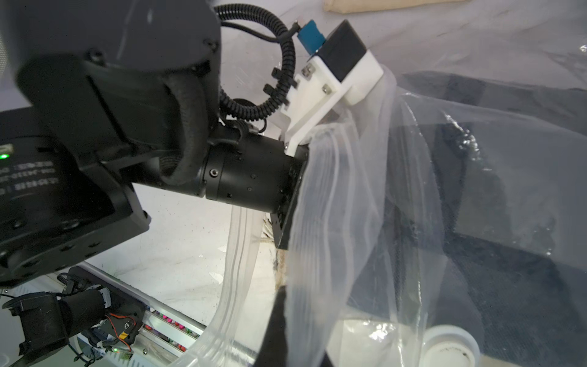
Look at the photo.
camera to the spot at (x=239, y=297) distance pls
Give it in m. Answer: 0.346
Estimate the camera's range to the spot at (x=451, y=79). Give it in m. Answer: 0.301
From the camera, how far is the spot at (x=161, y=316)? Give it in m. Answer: 0.384
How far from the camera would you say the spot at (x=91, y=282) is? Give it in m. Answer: 0.415
